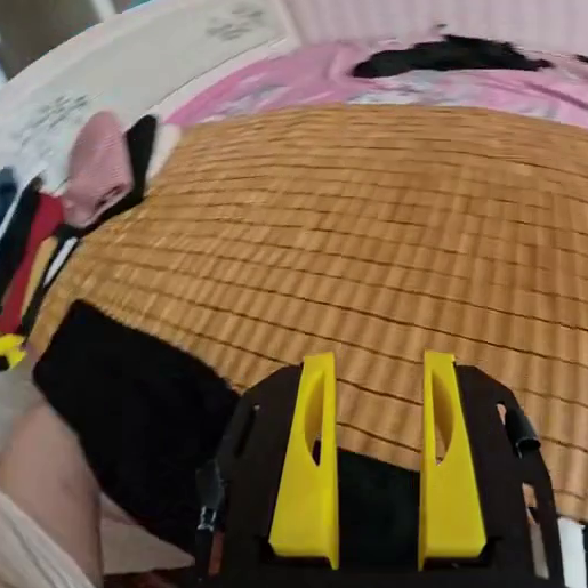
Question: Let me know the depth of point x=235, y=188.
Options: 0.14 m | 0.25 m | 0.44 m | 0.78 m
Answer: 0.78 m

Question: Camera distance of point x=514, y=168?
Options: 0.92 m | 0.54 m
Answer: 0.54 m

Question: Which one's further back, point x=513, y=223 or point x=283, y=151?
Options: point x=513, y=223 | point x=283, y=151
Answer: point x=283, y=151

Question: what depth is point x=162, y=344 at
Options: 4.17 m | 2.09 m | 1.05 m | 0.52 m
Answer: 0.52 m

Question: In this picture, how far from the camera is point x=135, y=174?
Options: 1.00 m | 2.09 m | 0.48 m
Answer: 1.00 m

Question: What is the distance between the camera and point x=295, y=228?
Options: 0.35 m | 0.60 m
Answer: 0.60 m

